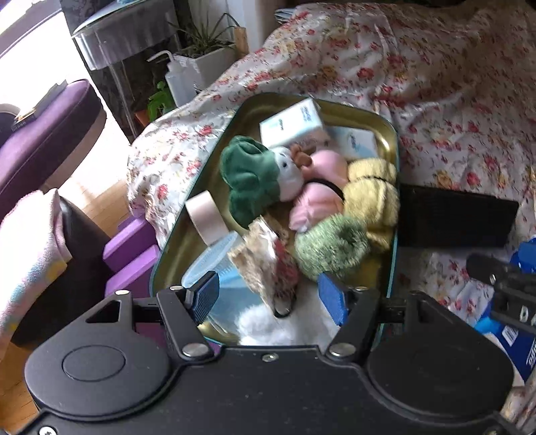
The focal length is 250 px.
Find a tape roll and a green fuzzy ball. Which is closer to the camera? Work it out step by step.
Tape roll: pixel (205, 214), depth ~ 21.4 cm
Green fuzzy ball: pixel (332, 244), depth ~ 17.7 cm
Compare the depths: 17.7 < 21.4
Answer: green fuzzy ball
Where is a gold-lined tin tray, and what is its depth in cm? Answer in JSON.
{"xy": [390, 140], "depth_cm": 27.4}
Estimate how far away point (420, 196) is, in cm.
21.0
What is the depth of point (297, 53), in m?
0.333
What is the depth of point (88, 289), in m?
0.360
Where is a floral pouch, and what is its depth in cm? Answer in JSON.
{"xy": [265, 260], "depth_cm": 16.3}
